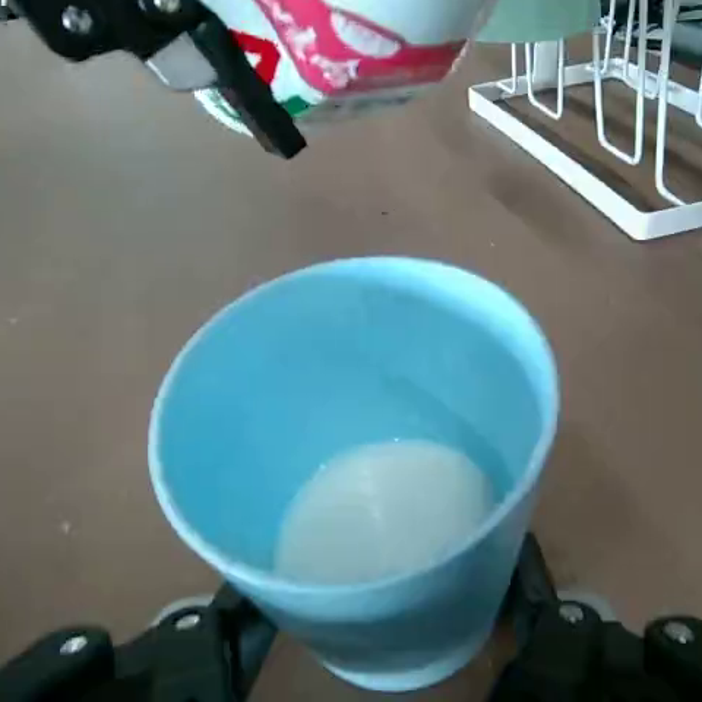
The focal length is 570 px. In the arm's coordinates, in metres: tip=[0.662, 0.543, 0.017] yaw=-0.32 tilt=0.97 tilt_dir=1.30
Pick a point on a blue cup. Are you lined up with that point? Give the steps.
Blue cup: at (356, 380)
Spot straight below the gripper: (399, 551)
Offset right in the picture ≈ -0.008 m
Offset up in the picture ≈ 0.026 m
Picture right, in the arm's axes = (cos(yaw), sin(yaw)) = (cos(-0.32), sin(-0.32)) = (0.949, -0.315)
Picture up, in the arm's axes = (-sin(yaw), cos(yaw)) = (0.315, 0.949)
Move = offset right × picture right + offset up × picture up = -0.008 × (0.949, -0.315) + 0.026 × (0.315, 0.949) = (0.001, 0.027) m
Goal = tip + move = (0.662, 0.543) + (0.001, 0.027) = (0.663, 0.570) m
Length of the move = √(0.001² + 0.027²) = 0.027 m
Lined up (within 0.02 m)? 0.027 ≥ 0.02, so no
